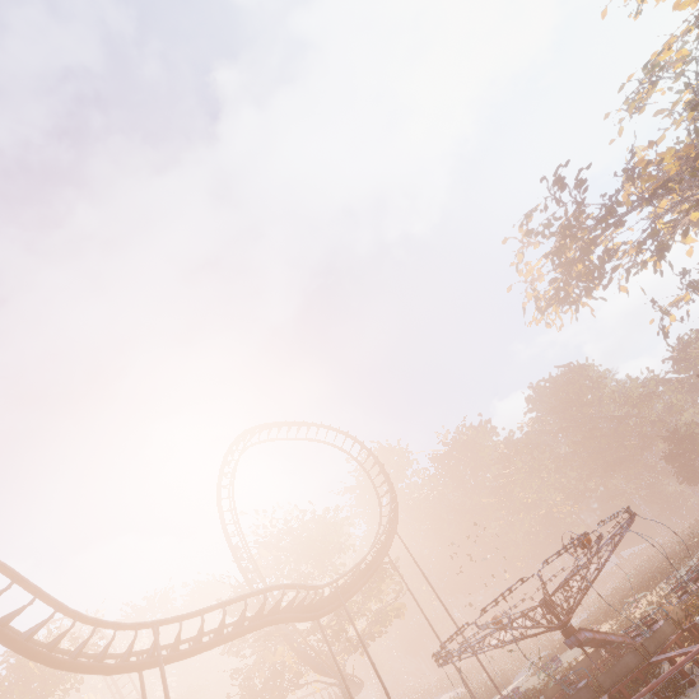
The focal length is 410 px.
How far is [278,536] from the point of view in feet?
116

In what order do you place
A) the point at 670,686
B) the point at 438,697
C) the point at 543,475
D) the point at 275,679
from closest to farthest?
the point at 670,686, the point at 275,679, the point at 438,697, the point at 543,475

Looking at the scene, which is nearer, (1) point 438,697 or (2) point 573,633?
(2) point 573,633

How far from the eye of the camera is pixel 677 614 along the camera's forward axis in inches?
545

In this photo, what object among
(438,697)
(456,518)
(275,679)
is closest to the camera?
(275,679)

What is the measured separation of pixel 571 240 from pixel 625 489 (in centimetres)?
6880

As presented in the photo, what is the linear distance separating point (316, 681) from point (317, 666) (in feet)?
8.06

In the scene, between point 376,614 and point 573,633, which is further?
point 376,614

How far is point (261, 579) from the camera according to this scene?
96.2 feet

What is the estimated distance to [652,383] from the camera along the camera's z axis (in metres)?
63.9

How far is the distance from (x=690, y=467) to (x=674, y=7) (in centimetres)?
4317

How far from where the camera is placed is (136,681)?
190 feet

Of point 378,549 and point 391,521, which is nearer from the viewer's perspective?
point 378,549

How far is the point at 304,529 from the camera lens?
122 feet

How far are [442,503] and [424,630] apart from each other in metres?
21.3

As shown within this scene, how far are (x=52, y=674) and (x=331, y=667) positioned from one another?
19070mm

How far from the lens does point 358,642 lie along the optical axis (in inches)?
1328

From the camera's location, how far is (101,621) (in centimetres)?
1345

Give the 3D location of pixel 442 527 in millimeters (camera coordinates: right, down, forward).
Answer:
(15638, 30339, 68728)

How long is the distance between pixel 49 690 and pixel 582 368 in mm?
73322

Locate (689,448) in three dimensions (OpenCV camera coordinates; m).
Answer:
(37.50, 11.11, 46.39)

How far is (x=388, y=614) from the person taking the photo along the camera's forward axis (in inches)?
1369

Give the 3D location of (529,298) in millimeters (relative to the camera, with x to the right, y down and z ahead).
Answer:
(16129, -4498, 37703)
